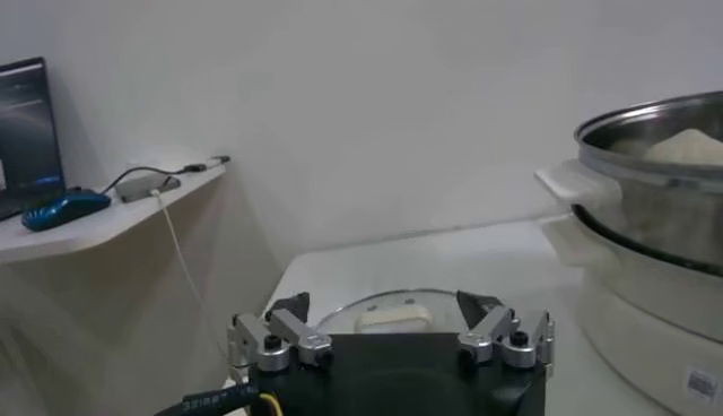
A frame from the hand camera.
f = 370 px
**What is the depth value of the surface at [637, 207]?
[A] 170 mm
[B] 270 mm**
B

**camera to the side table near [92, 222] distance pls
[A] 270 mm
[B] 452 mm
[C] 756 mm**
B

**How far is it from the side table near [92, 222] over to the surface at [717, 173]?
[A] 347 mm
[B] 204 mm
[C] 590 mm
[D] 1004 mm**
C

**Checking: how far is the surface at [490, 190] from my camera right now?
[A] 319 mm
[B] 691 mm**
B

